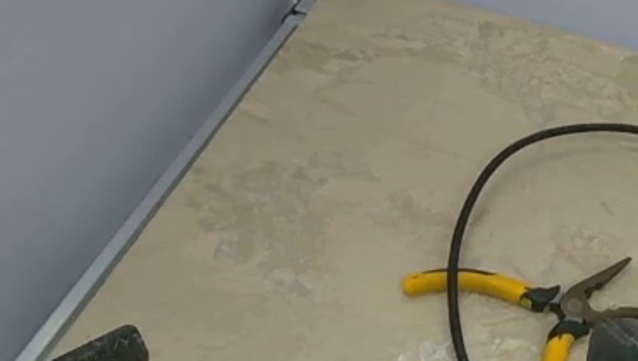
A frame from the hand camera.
Query: Depth to the spot at pixel (x=86, y=324), please. (in centimetres) Use a full sentence.
Result: The spot at pixel (x=86, y=324) is at a depth of 45.0 centimeters.
Query: Estimate depth: the spot at pixel (x=293, y=284). (in centimetres) Use a full sentence.
Result: Relative to the camera, the spot at pixel (x=293, y=284) sits at a depth of 46.1 centimeters.
Query: For the spot at pixel (x=138, y=231) and the spot at pixel (x=499, y=315), whose distance to the camera is larger? Use a full sentence.
Result: Comparing the spot at pixel (x=138, y=231) with the spot at pixel (x=499, y=315), the object at greater depth is the spot at pixel (x=138, y=231).
